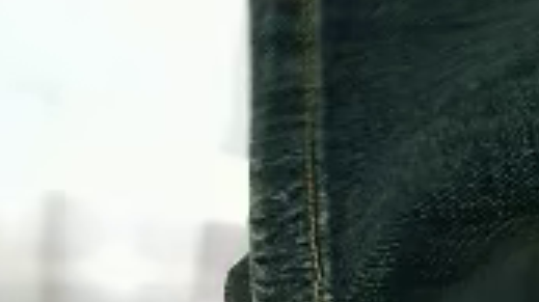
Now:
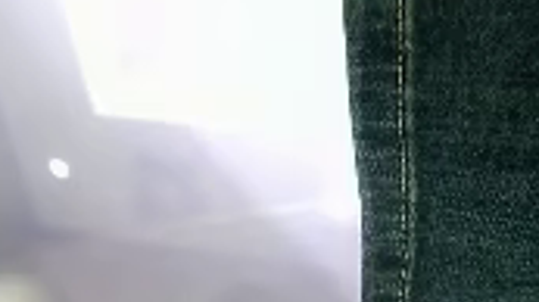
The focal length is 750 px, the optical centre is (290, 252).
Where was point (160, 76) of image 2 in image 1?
[122, 96]
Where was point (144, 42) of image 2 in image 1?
[114, 66]
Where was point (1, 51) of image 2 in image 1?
out of view
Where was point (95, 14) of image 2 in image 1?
[71, 37]
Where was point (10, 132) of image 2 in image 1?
out of view
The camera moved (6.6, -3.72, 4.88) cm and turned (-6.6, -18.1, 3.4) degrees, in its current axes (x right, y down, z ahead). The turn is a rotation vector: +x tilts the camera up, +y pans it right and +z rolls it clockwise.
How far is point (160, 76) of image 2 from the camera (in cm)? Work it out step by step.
In image 1: (122, 96)
Lens distortion: small
Corrected for the turn = (122, 96) rotated by (6.6, 18.1, -3.4) degrees = (349, 11)
Shift in x = 349 - 160 = 189 px
Pixels from centre = 349 - 290 = 59 px
Depth = (focal length * move right - pixels from centre * move ahead) / shift = (750 * 6.6 - 59 * 4.88) / 189 = (4950 - 287.92) / 189 = 4662.08 / 189 = 24.7 cm
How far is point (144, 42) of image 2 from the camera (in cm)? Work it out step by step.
In image 1: (114, 66)
Lens distortion: small
Corrected for the turn = (114, 66) rotated by (6.6, 18.1, -3.4) degrees = (339, -19)
Shift in x = 339 - 144 = 195 px
Pixels from centre = 339 - 290 = 49 px
Depth = (focal length * move right - pixels from centre * move ahead) / shift = (750 * 6.6 - 49 * 4.88) / 195 = (4950 - 239.12) / 195 = 4710.88 / 195 = 24.2 cm
